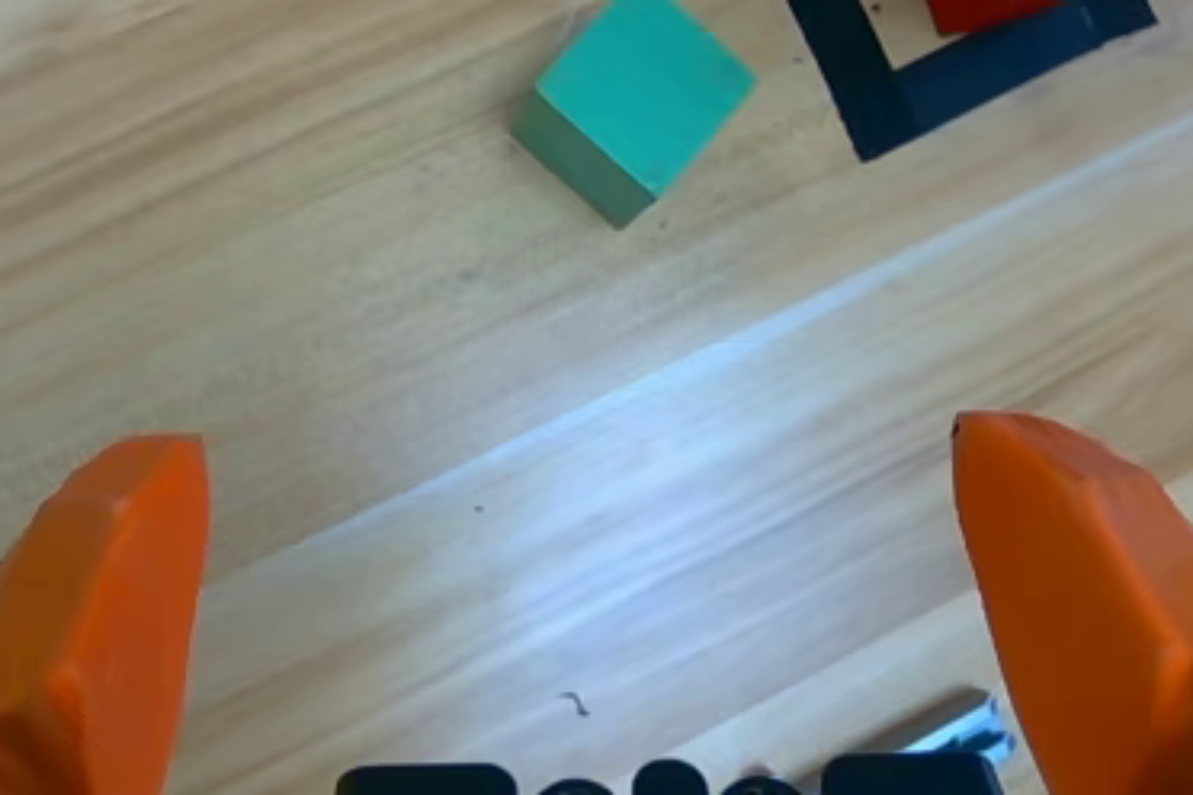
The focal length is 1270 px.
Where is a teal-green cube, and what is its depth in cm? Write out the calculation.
Location: (643, 88)
Endpoints: (565, 178), (699, 27)
Apparent span = sqrt((699 - 565)^2 + (178 - 27)^2) = 202 px
Real span: about 5.0 cm
Depth = focal length * real span / apparent span = 1270 * 5.0 / 202 = 31.4 cm
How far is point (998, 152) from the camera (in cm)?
35.4
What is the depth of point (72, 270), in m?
0.32
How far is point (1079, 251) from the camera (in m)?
0.35
